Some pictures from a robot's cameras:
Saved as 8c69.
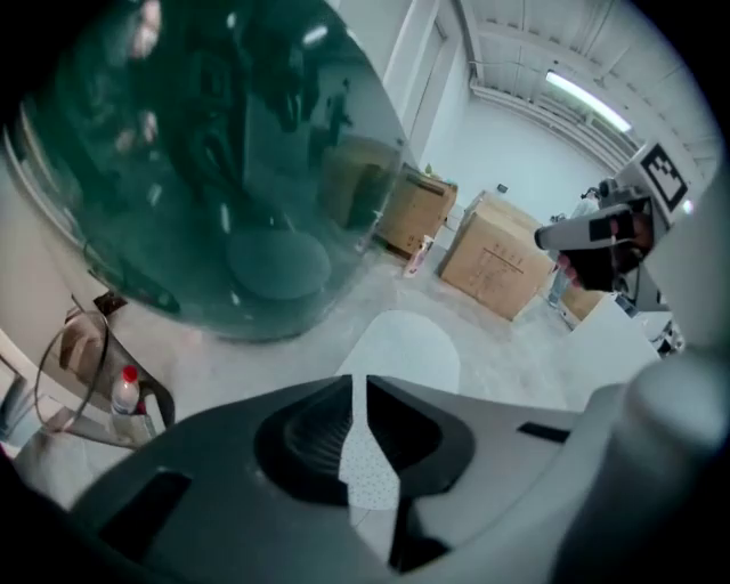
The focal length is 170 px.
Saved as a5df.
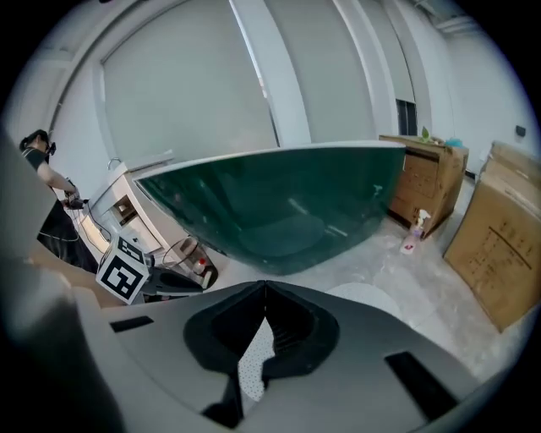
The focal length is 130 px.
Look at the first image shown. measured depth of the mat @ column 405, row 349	55.5 cm.
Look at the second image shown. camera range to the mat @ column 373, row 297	38.3 cm.
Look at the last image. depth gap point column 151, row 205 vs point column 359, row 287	10.4 cm.
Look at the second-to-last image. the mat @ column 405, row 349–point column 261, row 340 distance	45.3 cm.
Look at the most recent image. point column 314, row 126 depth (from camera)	89.8 cm.
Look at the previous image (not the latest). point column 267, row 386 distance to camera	35.8 cm.
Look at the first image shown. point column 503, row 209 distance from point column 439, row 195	63.5 cm.
